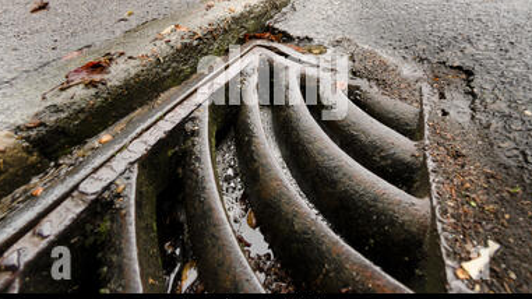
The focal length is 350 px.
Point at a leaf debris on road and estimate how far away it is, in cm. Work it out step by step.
Pixel: (88, 73)
Opposite edges: (42, 97), (123, 55)
Size in pixels = sqrt((123 - 42)^2 + (97 - 55)^2) = 91 px
Physical size ≈ 10.0 cm
Distance = focal length * physical size / size in pixels = 350 * 10.0 / 91 = 38.5 cm
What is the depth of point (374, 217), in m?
0.30
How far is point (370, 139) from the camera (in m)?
0.36
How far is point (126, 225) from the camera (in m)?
0.29
